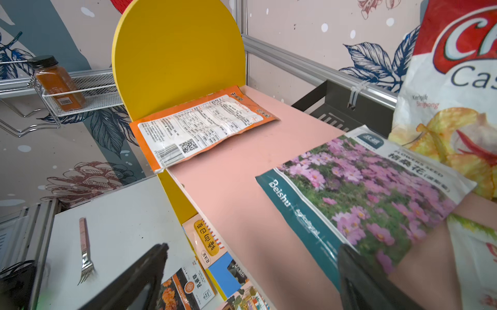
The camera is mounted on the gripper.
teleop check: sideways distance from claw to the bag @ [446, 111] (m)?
Maybe 0.205m to the right.
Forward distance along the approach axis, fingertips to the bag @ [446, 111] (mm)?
121mm ahead.
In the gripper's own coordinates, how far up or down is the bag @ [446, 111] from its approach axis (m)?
It's 0.043m up in the gripper's frame.
